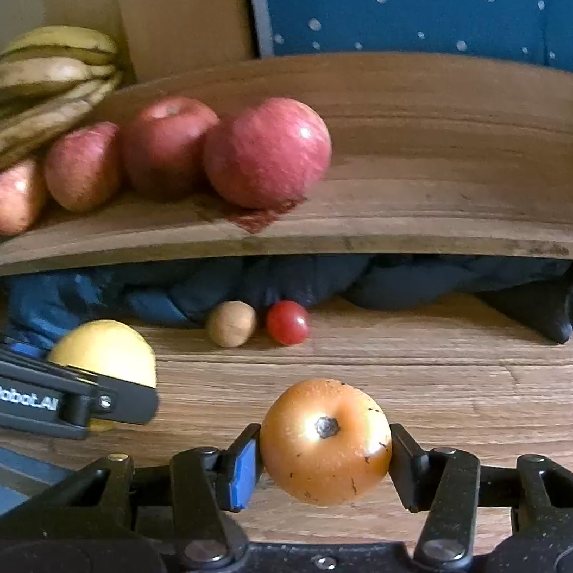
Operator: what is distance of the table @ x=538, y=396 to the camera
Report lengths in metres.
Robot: 0.200
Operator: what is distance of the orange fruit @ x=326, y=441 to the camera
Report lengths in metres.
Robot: 0.121
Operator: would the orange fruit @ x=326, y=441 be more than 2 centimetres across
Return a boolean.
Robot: true
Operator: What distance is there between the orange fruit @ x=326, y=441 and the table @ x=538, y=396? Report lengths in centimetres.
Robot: 14.1
